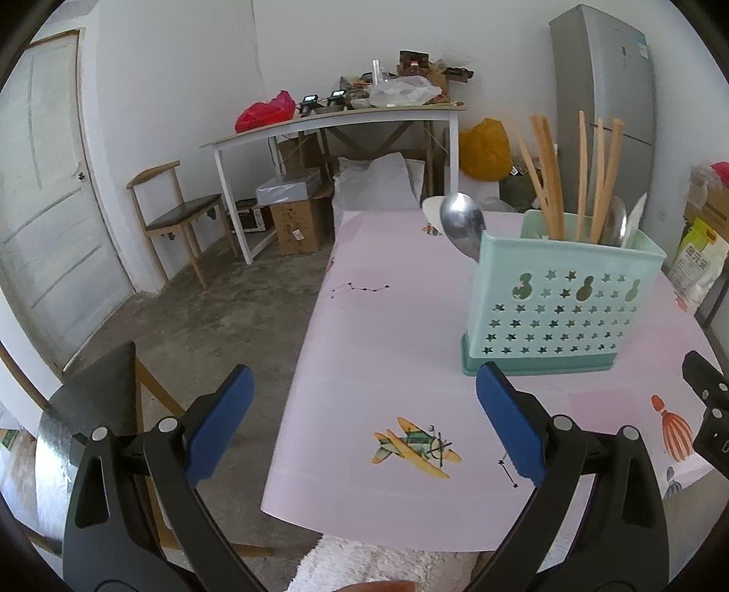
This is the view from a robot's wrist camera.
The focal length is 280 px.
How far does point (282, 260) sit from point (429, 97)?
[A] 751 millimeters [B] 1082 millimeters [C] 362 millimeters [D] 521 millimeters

B

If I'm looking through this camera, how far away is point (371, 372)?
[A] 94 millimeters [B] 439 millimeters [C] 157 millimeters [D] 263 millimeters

D

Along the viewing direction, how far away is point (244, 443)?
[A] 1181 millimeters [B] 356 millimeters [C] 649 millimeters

C

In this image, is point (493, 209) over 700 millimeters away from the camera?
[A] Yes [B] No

A

